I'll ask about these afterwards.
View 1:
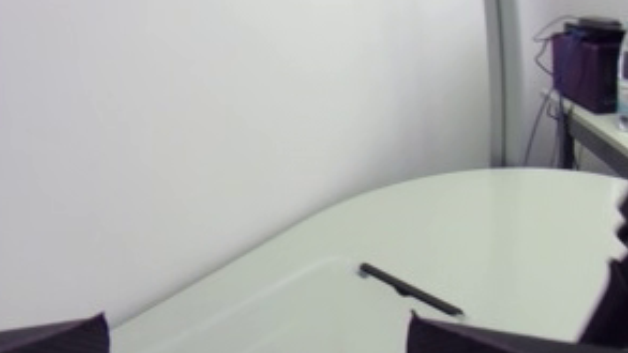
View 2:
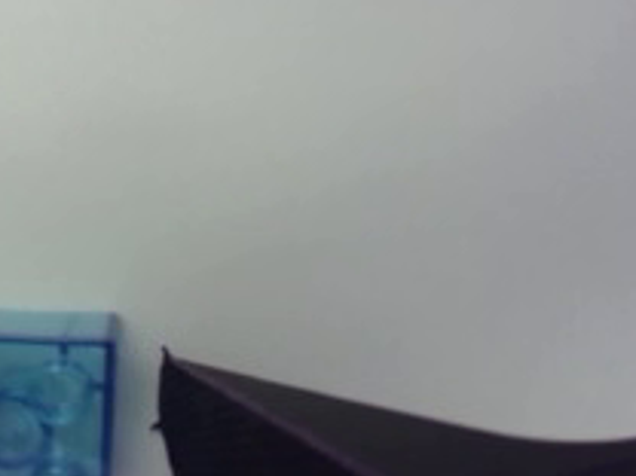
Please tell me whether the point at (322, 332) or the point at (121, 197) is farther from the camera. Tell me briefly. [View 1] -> That's the point at (121, 197).
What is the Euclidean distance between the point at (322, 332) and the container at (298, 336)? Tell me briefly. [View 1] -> I get 2.6 cm.
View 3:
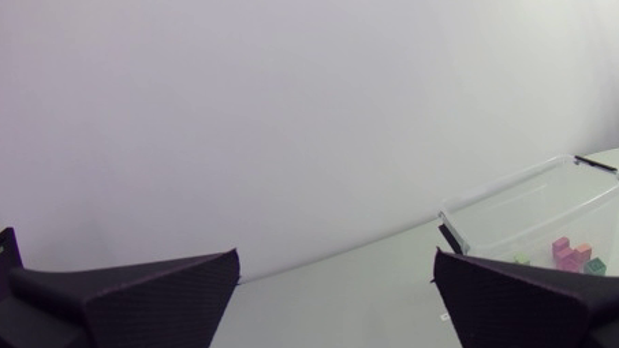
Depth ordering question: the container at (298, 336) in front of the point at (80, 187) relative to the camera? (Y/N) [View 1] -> Y
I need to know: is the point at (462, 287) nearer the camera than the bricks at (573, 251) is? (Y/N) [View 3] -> Y
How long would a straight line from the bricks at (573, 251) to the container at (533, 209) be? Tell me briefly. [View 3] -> About 15.1 cm apart.
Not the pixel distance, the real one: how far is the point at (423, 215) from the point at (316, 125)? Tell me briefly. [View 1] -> Straight line: 25.5 cm.
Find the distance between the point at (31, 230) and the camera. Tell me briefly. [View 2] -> 10.8 cm, roughly.
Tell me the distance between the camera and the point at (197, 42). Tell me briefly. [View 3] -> Estimated at 73.0 cm.
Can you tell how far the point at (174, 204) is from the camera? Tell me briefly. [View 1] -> It's roughly 71.0 cm from the lens.
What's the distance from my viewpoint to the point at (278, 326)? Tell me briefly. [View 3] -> Approximately 59.8 cm.
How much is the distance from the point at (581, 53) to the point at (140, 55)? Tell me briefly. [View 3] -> Just about 140.0 cm.
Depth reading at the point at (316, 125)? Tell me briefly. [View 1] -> I'd say 89.5 cm.
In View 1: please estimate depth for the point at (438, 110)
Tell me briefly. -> The point at (438, 110) sits about 118.6 cm away.
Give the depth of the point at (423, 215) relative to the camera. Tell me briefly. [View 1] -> It's roughly 85.4 cm from the lens.
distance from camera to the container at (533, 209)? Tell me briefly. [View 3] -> Roughly 43.9 cm.
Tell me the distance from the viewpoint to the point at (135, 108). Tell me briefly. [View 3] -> The camera is 76.5 cm from the point at (135, 108).
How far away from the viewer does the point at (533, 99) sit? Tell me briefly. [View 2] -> 13.1 cm or so.
